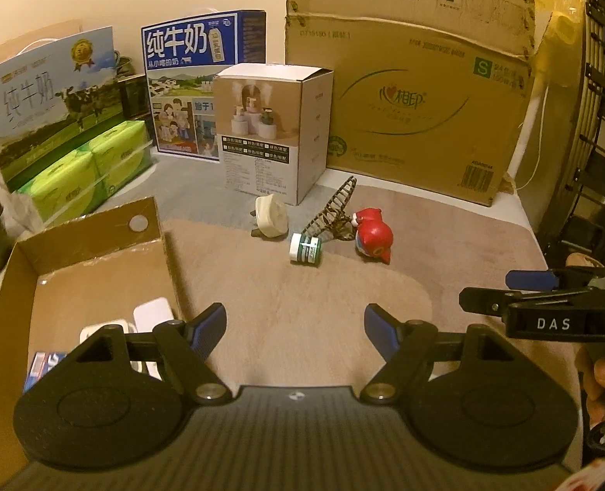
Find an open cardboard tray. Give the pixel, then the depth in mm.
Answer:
[91,240], 293 mm

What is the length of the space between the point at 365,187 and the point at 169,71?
0.410 metres

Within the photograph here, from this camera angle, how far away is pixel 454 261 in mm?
348

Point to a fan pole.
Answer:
[525,135]

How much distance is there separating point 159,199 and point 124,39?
1.299 meters

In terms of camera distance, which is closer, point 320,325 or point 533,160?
point 320,325

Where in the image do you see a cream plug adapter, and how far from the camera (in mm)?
(270, 218), 338 mm

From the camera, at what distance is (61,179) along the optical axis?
30.5 centimetres

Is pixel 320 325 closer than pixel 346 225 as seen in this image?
Yes

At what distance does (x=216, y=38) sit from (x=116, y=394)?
18.84 inches

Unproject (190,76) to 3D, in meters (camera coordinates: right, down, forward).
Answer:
(-0.193, -0.291, 0.410)

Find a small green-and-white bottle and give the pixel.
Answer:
[305, 253]

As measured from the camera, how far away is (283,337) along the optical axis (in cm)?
26.1

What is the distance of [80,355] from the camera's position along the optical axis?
0.064 metres

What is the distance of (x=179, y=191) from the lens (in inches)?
17.05

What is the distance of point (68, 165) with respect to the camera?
31.9 centimetres

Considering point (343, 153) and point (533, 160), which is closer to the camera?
point (343, 153)

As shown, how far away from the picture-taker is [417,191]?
1.541 ft

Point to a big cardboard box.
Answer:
(413, 97)

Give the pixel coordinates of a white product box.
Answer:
[271, 135]

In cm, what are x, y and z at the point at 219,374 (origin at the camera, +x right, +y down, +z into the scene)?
(-7.2, 11.4, 22.8)

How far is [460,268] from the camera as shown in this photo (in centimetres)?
33.7

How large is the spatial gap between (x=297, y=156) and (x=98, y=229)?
0.892 ft
